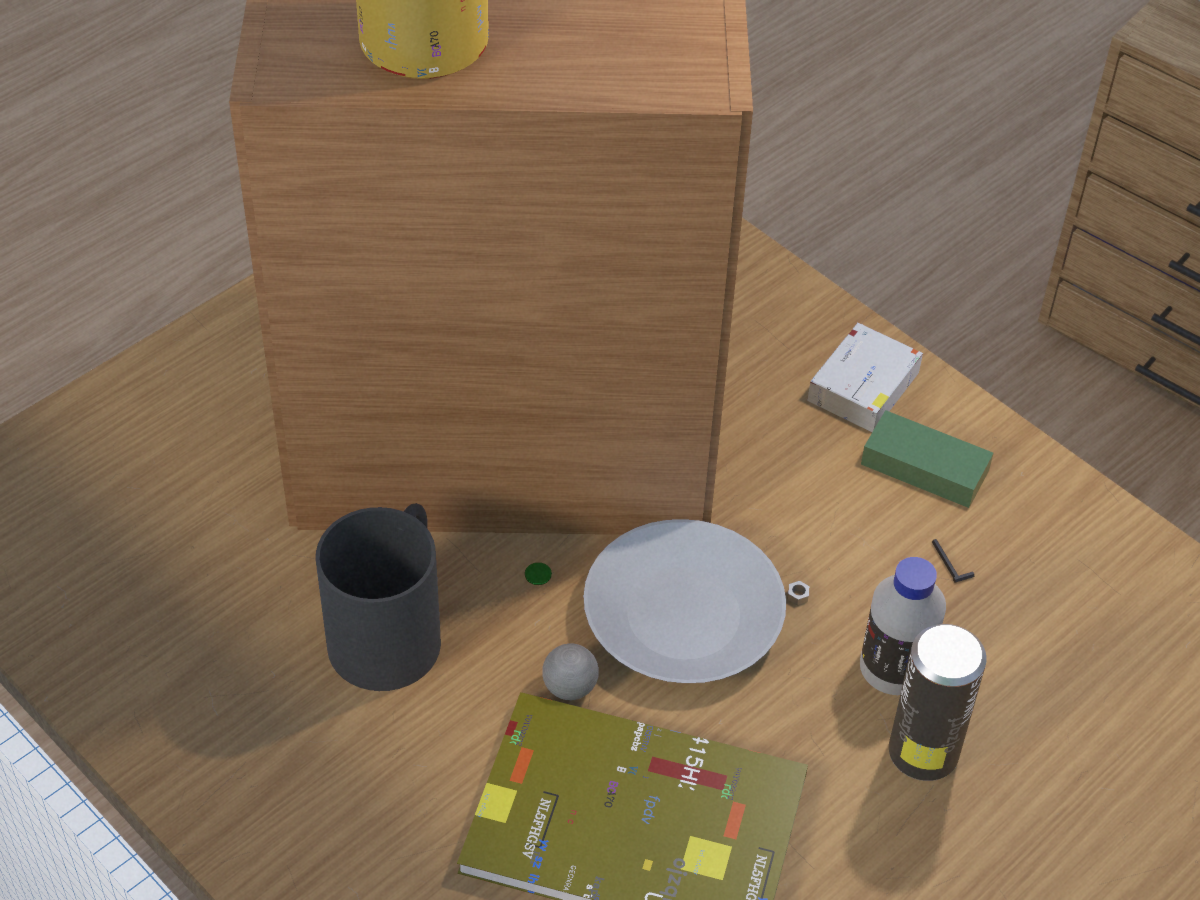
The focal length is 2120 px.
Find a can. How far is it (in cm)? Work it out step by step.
Location: (936, 701)
Opposite edges: (901, 693), (972, 711)
Span in pixels = sqrt((972 - 901)^2 + (711 - 693)^2) = 73 px
Actual span: about 5.1 cm
Distance from the camera = focal length * actual span / span in pixels = 2120 * 5.1 / 73 = 148.1 cm
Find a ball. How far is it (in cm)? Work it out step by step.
Location: (570, 671)
Opposite edges: (550, 652), (590, 691)
Span in pixels = sqrt((590 - 550)^2 + (691 - 652)^2) = 56 px
Actual span: about 4.2 cm
Distance from the camera = focal length * actual span / span in pixels = 2120 * 4.2 / 56 = 159.0 cm
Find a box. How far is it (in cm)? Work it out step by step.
Location: (864, 377)
Opposite edges: (834, 353), (896, 400)
Span in pixels = sqrt((896 - 834)^2 + (400 - 353)^2) = 78 px
Actual span: about 6.9 cm
Distance from the camera = focal length * actual span / span in pixels = 2120 * 6.9 / 78 = 187.5 cm
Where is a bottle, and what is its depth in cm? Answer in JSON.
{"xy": [899, 622], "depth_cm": 156.4}
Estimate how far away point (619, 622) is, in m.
1.66
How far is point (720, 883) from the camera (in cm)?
150.2
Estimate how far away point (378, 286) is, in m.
1.50
